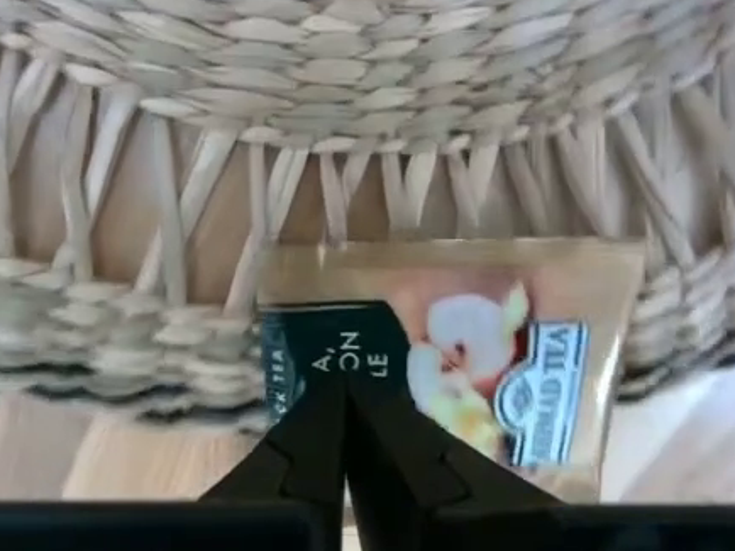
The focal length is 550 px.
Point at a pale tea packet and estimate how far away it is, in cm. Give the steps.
Pixel: (483, 321)
Endpoints: (259, 302), (617, 375)
Size in the image = √((617 − 259)² + (375 − 302)²) = 365 px
Actual size ≈ 7.5 cm
Distance = focal length × actual size ÷ size in the image = 550 × 7.5 ÷ 365 = 11.3 cm
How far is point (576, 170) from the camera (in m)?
0.109
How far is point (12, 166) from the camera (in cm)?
9.9
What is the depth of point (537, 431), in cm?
11.4
